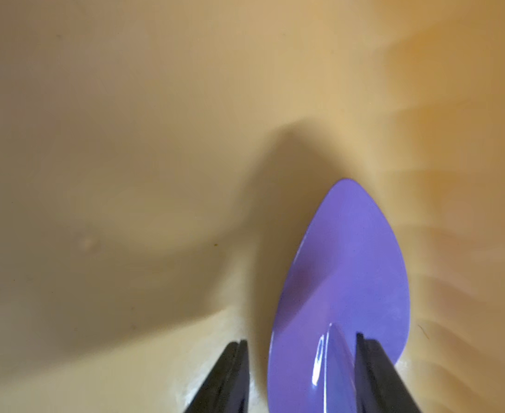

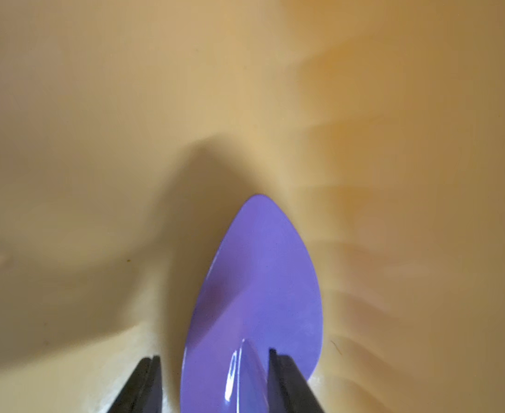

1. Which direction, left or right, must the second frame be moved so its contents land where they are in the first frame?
Right.
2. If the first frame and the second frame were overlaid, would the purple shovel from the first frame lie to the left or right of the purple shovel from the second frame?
Right.
